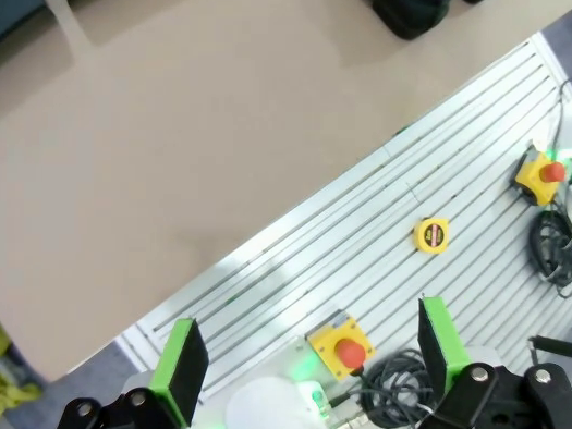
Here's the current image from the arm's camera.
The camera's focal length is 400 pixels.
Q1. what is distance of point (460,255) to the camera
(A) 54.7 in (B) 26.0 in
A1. B

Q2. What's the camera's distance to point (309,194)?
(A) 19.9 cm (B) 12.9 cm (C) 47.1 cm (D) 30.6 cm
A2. C

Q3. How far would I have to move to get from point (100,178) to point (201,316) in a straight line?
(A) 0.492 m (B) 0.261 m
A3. B

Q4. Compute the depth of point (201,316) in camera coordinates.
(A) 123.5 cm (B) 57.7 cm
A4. B

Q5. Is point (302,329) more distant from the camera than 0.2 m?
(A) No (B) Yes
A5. B

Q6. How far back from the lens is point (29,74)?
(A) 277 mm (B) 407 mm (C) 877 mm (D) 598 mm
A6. B

